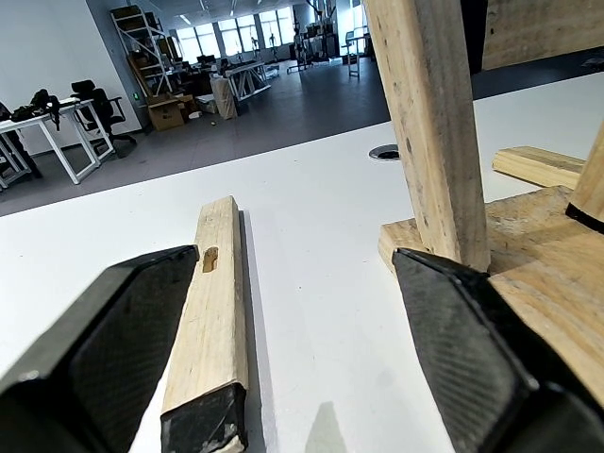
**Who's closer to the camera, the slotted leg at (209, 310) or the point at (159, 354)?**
The point at (159, 354).

